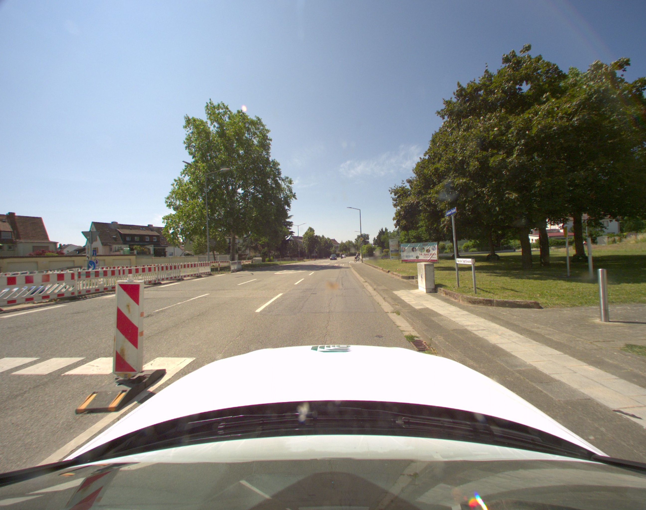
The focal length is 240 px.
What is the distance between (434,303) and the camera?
658 cm

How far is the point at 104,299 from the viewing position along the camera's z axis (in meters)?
9.00

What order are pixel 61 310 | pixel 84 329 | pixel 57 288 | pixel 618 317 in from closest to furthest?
pixel 618 317 → pixel 84 329 → pixel 61 310 → pixel 57 288

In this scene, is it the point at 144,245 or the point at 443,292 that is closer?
the point at 443,292

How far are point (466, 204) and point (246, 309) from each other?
1098 cm

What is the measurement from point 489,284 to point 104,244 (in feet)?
239

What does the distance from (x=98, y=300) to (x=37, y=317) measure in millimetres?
2559

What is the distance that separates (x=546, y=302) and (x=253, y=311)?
7.13m

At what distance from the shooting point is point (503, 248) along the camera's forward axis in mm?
54180

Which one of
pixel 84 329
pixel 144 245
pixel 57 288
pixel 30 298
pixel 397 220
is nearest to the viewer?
pixel 84 329

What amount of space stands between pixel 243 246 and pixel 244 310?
74.0m

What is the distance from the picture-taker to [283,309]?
22.5 ft

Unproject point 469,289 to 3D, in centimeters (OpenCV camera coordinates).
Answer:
(422, 106, 718)

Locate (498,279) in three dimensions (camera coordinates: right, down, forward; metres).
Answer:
(6.09, 0.91, 8.63)

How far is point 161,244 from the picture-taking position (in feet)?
215

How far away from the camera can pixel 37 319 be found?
6087mm

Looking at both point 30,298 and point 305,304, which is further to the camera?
point 30,298

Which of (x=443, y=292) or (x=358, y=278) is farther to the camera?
(x=358, y=278)

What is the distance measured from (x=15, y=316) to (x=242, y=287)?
666cm

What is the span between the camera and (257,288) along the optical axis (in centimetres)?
1105

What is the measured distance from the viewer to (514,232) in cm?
1809

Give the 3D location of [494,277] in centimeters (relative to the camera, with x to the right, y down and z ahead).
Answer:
(634, 90, 921)

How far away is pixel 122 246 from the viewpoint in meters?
56.4
